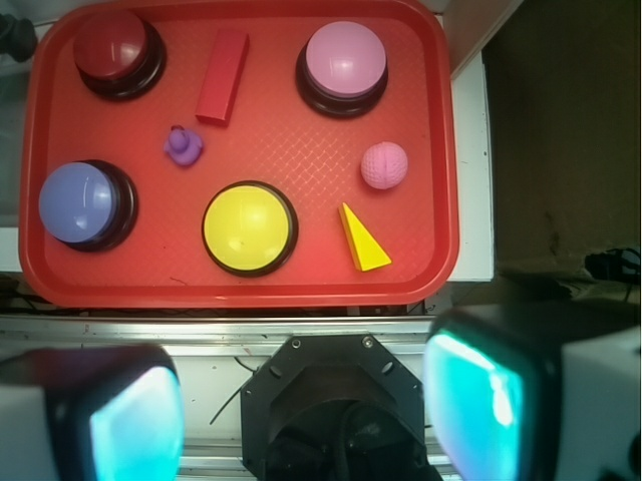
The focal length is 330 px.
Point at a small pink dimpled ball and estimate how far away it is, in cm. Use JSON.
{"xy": [384, 165], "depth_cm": 27.6}
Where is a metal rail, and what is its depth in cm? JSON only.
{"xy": [230, 330], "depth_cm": 30.1}
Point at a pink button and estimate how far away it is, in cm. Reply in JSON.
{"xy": [345, 66], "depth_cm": 27.9}
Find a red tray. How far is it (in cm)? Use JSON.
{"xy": [290, 292], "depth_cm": 29.9}
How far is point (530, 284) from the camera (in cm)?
34.5
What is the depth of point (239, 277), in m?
0.31
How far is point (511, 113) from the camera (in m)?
0.32
